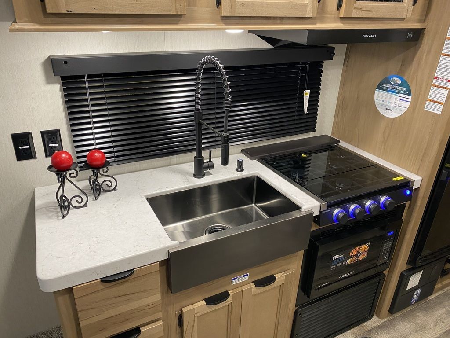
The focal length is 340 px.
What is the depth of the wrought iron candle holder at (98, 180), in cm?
157.5
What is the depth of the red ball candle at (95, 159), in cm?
146.3
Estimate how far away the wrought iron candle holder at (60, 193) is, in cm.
141.7
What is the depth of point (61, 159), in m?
1.334
